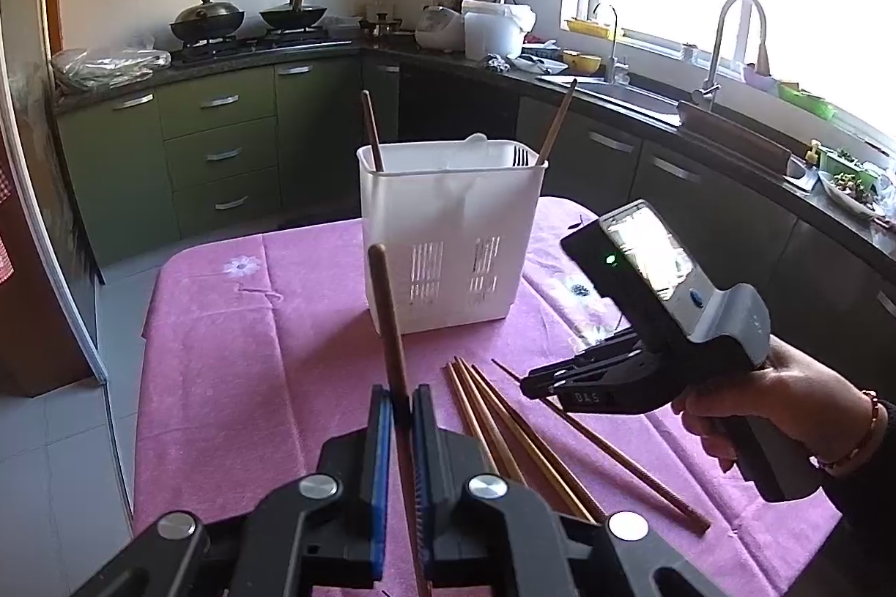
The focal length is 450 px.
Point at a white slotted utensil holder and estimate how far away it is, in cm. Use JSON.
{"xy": [446, 242], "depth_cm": 35.3}
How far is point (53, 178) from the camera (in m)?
1.168
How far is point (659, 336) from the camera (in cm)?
20.3
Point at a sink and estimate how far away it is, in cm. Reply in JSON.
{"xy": [645, 96], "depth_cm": 119.5}
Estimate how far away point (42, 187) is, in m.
1.006
